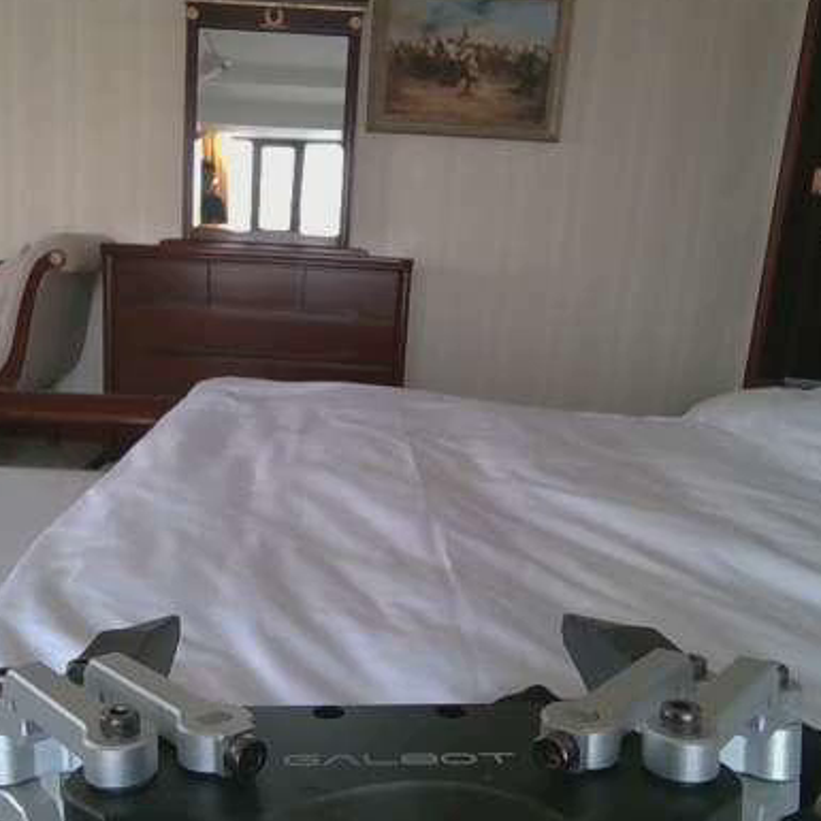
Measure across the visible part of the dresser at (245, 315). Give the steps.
Actual span ≈ 113.0 cm
Endpoints: (106, 317), (407, 313)
Span in pixels = √((407 - 106)² + (317 - 313)²) = 301 px
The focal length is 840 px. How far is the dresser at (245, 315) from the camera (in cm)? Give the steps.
Depth = focal length × actual span / span in pixels = 840 × 113.0 / 301 = 315.3 cm
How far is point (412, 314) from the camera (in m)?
3.632
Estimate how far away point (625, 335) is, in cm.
365.6
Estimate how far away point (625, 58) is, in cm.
340.4
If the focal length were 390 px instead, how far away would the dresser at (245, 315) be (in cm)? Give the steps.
Depth = focal length × actual span / span in pixels = 390 × 113.0 / 301 = 146.4 cm
